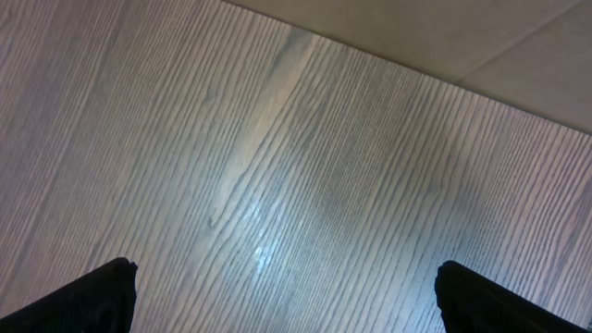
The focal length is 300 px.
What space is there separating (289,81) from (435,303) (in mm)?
302

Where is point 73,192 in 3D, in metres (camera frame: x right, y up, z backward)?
(-0.272, -0.034, -0.368)

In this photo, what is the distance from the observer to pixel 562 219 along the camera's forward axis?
325mm

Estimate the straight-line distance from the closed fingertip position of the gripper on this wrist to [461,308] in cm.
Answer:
4.9

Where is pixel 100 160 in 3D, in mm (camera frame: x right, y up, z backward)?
(-238, 6, -368)

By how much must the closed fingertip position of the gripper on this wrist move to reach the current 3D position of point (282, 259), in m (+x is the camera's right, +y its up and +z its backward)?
(-0.012, -0.074, -0.251)

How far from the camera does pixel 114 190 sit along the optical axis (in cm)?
36.5

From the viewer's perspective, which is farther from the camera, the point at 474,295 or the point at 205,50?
the point at 205,50

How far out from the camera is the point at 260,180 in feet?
1.155

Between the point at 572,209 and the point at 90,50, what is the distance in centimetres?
59.6

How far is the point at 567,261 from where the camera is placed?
0.323 m

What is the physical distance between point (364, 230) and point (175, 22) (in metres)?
0.340

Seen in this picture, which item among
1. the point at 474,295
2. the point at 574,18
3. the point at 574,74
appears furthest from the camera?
the point at 574,74

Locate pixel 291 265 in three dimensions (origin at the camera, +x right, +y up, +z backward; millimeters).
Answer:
(-2, -115, -345)

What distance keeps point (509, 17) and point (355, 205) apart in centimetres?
25.8

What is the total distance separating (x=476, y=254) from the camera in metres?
0.330

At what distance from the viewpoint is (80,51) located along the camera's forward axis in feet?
1.236

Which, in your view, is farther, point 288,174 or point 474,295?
point 288,174

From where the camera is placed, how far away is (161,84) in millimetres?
367

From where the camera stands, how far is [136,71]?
370 millimetres

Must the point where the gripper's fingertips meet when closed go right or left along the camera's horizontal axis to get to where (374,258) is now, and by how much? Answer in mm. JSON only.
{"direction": "right", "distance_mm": 92}

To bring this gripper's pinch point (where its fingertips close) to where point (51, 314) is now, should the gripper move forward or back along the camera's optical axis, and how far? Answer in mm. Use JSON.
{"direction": "back", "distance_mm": 33}

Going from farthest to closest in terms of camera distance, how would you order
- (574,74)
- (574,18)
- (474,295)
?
(574,74) → (574,18) → (474,295)

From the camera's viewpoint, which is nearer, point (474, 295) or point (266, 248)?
point (474, 295)

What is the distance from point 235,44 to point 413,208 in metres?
0.284

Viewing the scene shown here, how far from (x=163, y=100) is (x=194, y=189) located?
116 millimetres

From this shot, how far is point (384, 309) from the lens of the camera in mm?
335
